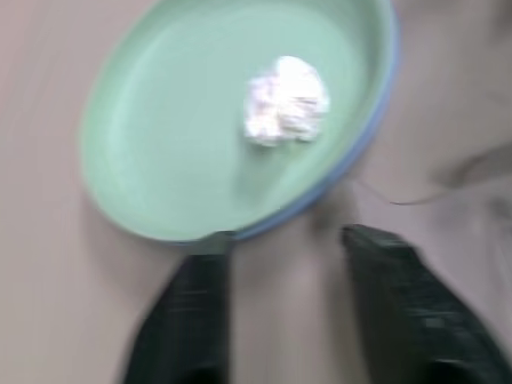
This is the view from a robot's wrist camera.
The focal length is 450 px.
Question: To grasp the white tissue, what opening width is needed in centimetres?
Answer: About 4.0 cm

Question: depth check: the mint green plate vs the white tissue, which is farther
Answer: The mint green plate

